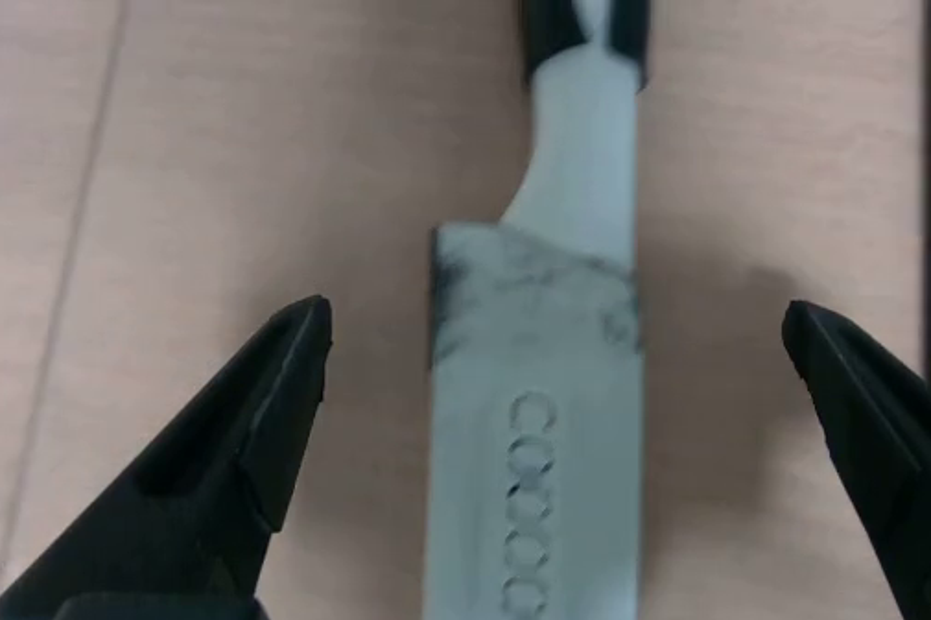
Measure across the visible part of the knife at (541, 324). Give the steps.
Actual span ≈ 4.4 cm
Endpoints: (432, 322), (639, 327)
Span in the image = √((639 − 432)² + (327 − 322)²) = 207 px
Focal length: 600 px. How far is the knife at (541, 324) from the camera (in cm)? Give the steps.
Distance from the camera = focal length × actual span / span in the image = 600 × 4.4 / 207 = 12.8 cm
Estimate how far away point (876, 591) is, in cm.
13.5
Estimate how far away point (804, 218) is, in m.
0.148
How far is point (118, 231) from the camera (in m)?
0.137
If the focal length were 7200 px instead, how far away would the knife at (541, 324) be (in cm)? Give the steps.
Distance from the camera = focal length × actual span / span in the image = 7200 × 4.4 / 207 = 153.0 cm
